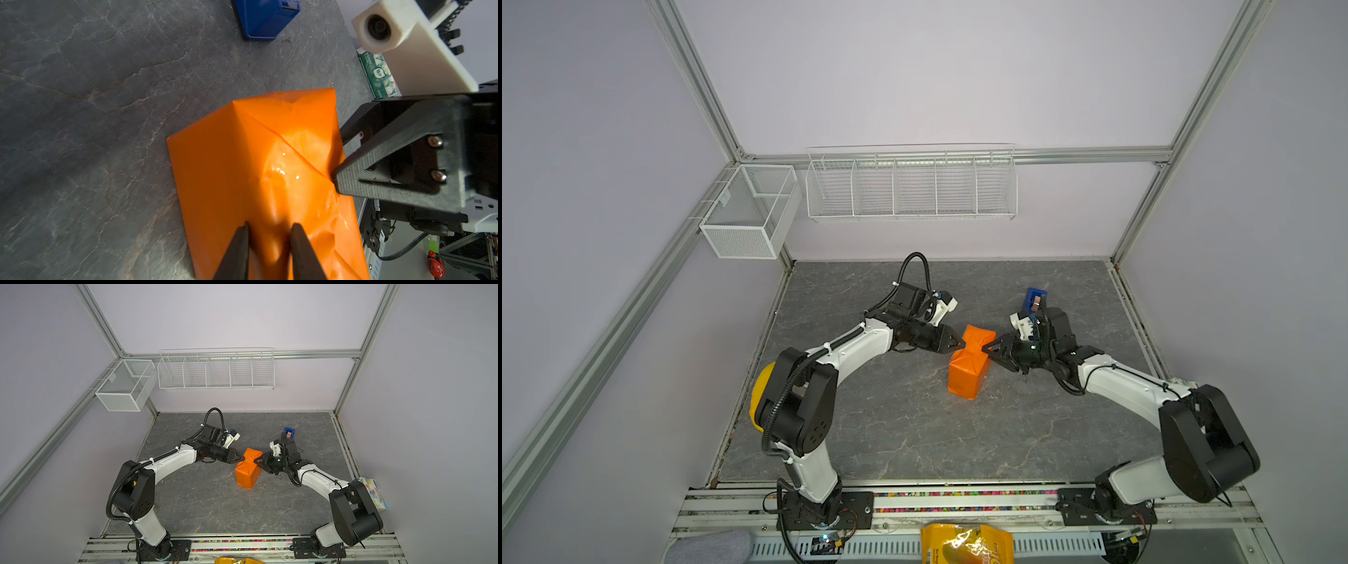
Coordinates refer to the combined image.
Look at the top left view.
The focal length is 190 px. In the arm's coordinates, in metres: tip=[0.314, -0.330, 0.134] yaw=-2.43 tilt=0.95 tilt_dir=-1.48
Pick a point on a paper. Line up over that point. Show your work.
Paper: pixel (254, 161)
Where the gripper would land: (263, 238)
Offset right in the image: about -0.012 m
Offset up in the image: about 0.035 m
Image right, in the arm's axes = (cos(yaw), sin(yaw)) = (cos(-2.43), sin(-2.43)) = (-0.757, -0.653)
Image up, in the arm's axes = (-sin(yaw), cos(yaw)) = (0.653, -0.757)
Move = offset right * image right + offset up * image up = -0.012 * (-0.757, -0.653) + 0.035 * (0.653, -0.757) = (0.032, -0.019) m
Goal = tip + move = (0.314, -0.330) + (0.032, -0.019) = (0.346, -0.349) m
Distance to move = sqrt(0.032^2 + (-0.019)^2) = 0.037 m
Lined up to begin with (within 0.02 m)? 0.037 >= 0.02, so no
